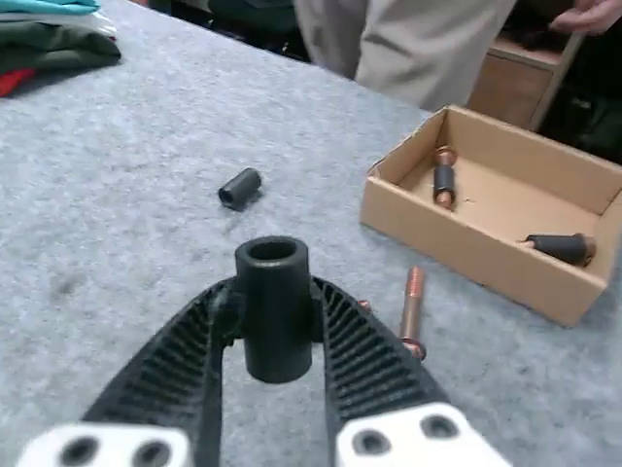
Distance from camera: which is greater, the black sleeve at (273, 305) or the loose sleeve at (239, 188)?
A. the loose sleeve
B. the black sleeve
A
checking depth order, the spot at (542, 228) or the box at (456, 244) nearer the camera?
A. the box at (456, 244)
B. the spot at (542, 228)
A
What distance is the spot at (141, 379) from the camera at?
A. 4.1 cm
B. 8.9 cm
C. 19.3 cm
B
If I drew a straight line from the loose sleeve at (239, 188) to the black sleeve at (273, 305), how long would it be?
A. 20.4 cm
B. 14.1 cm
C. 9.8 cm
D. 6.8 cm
A
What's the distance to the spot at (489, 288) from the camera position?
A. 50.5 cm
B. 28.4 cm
B
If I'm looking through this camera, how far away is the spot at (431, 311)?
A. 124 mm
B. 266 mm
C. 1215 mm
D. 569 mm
B
